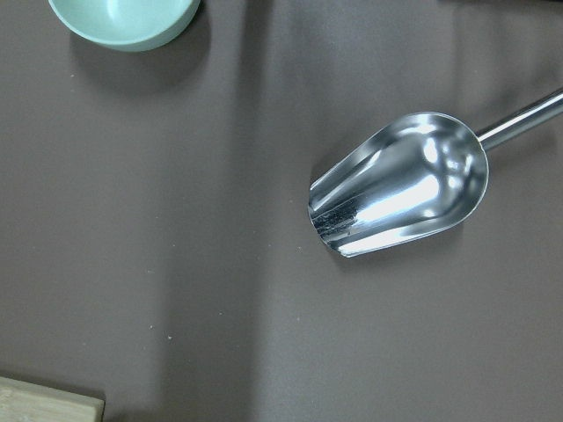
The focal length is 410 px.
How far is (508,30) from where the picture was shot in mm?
366

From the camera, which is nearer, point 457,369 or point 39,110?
point 457,369

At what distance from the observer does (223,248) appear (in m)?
0.370

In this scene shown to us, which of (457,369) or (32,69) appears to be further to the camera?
(32,69)

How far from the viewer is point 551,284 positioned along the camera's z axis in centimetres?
35.4

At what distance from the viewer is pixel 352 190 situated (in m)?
0.349

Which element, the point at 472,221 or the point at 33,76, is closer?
the point at 472,221

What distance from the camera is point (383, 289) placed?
361 mm

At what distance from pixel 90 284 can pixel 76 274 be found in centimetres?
1.5

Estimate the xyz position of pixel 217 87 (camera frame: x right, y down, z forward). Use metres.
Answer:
(-0.060, -0.114, 0.378)

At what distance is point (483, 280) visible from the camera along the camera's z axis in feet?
1.171

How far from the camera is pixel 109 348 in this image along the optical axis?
1.216ft

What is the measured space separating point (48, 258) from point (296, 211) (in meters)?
0.234

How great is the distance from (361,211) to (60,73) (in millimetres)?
311

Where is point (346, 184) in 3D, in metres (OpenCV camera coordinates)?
(0.055, -0.022, 0.349)

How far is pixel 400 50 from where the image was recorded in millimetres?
371

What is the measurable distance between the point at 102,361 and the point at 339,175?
0.893 ft

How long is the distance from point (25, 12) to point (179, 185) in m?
0.229

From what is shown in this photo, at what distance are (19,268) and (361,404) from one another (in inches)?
13.24

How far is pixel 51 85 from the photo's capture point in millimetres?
386

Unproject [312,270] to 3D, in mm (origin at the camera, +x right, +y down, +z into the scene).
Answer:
(27, 54, 365)
